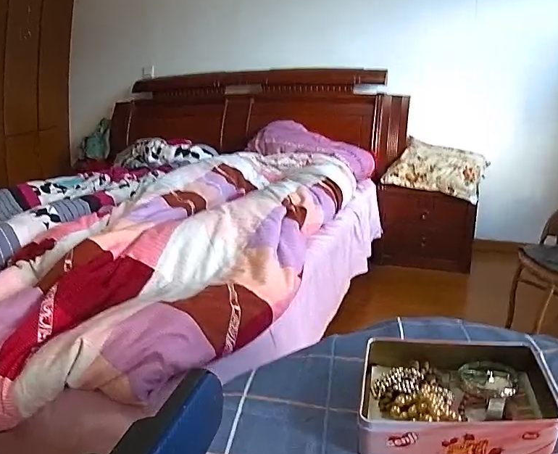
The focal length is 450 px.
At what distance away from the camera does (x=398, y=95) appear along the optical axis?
2367 millimetres

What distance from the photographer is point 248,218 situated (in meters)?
1.16

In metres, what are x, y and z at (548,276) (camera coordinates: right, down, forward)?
(0.829, 0.152, 1.195)

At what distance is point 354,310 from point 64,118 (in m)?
2.91

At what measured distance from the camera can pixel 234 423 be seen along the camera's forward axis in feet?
1.39

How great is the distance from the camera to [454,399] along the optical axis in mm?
436

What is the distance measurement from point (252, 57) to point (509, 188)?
1829 millimetres

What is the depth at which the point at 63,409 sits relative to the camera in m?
0.70

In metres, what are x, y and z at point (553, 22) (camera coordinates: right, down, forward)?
(1.528, -1.251, 2.062)

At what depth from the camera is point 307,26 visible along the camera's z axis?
2.60 m

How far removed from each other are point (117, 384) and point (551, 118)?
256.9 cm

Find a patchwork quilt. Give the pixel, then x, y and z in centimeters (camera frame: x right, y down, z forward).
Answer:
(117,272), at (-37.0, 9.6, 96.3)

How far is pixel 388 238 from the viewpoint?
2349 millimetres

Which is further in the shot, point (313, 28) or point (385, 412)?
point (313, 28)

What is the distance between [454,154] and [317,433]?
2155mm

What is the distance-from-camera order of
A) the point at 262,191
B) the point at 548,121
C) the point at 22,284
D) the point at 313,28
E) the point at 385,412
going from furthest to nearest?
1. the point at 313,28
2. the point at 548,121
3. the point at 262,191
4. the point at 22,284
5. the point at 385,412

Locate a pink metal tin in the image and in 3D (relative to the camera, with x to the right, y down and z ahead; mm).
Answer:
(458,444), at (156, 200, 349)

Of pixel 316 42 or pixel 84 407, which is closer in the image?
pixel 84 407

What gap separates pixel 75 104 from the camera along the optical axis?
338.8cm
